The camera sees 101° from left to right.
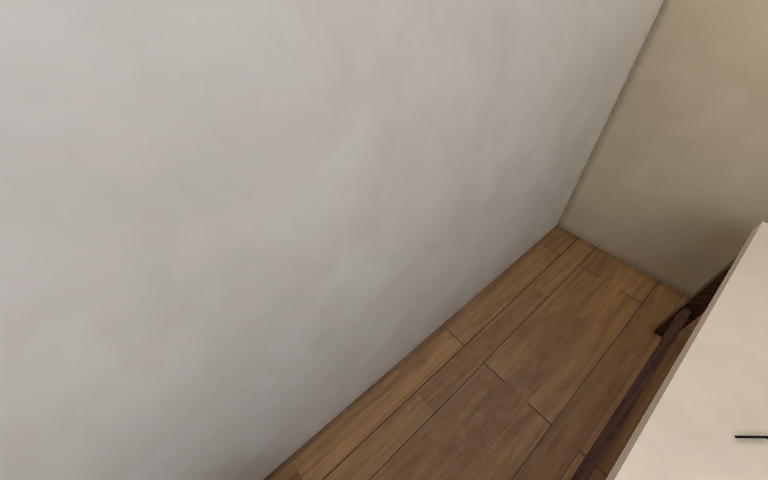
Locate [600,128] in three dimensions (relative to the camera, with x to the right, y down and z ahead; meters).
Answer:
(1.230, -0.633, 1.818)

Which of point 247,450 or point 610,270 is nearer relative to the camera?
point 247,450

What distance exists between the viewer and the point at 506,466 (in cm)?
139.0

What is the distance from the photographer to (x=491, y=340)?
1.792m

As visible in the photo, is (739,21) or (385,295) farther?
(739,21)

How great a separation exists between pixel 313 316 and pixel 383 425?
87.5 cm

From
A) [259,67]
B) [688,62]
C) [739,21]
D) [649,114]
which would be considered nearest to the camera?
[259,67]

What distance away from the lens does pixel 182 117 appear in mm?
474

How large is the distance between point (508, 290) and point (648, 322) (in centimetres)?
76.6

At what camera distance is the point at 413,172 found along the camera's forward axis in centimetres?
91.0

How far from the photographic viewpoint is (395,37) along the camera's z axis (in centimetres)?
63.6

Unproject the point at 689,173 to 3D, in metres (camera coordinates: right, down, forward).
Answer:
(1.569, -0.341, 1.643)

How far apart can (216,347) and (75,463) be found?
35.0 cm

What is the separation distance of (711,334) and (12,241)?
1.617 m

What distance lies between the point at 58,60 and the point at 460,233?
3.982 ft

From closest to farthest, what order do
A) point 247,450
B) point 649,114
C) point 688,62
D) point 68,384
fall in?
point 68,384 < point 247,450 < point 688,62 < point 649,114

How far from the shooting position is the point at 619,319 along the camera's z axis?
72.76 inches

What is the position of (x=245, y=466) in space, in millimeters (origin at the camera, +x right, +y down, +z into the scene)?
(-526, 861, 1216)

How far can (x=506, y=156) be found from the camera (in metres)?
1.237

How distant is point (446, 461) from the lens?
1.411 meters

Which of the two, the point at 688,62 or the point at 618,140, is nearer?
the point at 688,62

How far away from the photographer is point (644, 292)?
1966 mm

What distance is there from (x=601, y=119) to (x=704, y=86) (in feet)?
1.308
